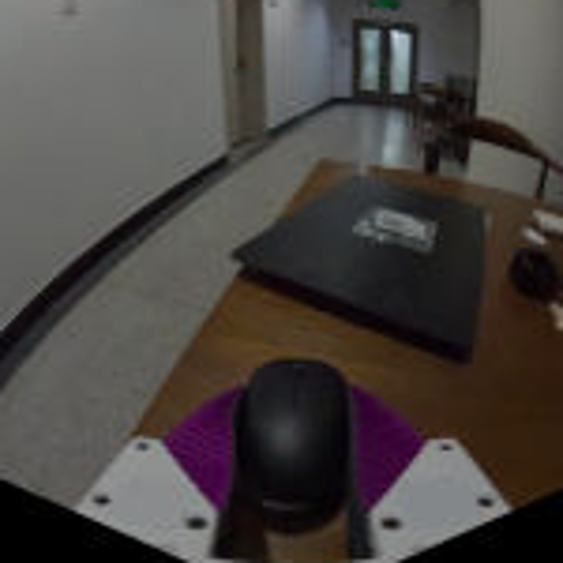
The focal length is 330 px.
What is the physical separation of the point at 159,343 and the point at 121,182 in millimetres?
1081

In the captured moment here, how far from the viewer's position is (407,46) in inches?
196.60

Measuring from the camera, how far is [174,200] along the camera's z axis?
231.8 centimetres

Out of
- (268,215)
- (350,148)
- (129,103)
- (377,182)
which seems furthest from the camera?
(350,148)

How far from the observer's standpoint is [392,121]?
195.08 inches

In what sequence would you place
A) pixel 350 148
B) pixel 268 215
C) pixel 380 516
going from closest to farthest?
1. pixel 380 516
2. pixel 268 215
3. pixel 350 148

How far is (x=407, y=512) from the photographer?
6.4cm

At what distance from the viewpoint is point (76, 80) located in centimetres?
114.9

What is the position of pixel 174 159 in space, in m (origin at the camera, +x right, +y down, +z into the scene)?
(-0.781, -0.880, 2.183)

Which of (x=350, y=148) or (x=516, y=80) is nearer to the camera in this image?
(x=516, y=80)

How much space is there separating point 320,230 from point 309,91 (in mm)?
5444

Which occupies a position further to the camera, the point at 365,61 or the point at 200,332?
the point at 365,61

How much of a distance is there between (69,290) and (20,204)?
581 mm

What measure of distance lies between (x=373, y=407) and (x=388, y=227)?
26.6cm

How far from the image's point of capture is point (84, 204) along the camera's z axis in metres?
1.510

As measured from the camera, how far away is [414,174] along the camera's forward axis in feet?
1.759

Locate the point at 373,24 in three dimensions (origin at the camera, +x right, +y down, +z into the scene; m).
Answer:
(1.810, -5.214, 4.911)

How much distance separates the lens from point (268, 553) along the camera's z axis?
124 millimetres

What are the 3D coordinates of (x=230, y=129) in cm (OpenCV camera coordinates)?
(-55.4, -162.4, 323.3)

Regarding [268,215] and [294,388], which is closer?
[294,388]

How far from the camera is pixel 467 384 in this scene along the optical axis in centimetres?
19.9

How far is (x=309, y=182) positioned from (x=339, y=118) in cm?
535.7

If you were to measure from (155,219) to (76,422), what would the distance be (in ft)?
5.046
